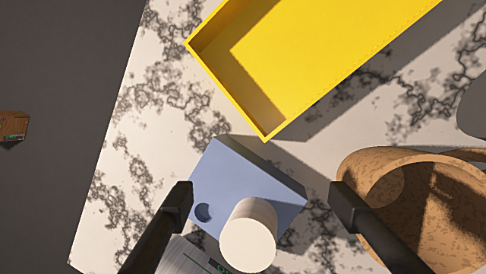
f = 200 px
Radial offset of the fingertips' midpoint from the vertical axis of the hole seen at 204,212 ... 7.9 cm
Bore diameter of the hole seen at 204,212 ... 1.9 cm
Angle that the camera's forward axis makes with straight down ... 13 deg
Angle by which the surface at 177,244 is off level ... 87 deg
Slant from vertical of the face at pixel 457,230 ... 1 deg
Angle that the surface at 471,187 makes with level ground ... 90 deg
